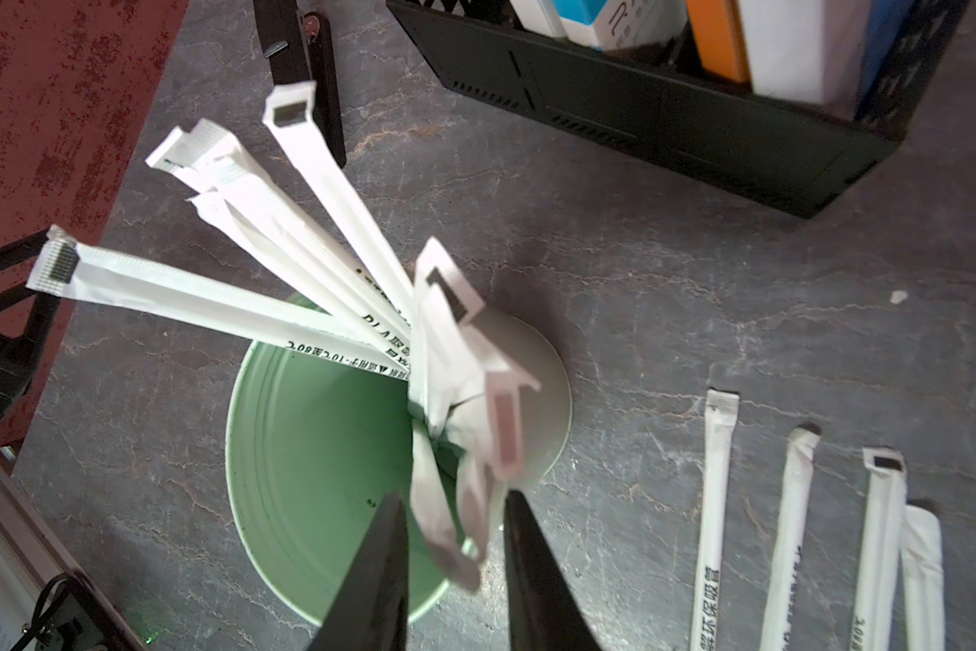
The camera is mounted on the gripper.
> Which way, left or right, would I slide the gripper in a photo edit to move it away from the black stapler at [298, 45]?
right
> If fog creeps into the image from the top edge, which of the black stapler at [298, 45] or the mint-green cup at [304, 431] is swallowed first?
the black stapler
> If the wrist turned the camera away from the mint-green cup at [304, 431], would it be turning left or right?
right
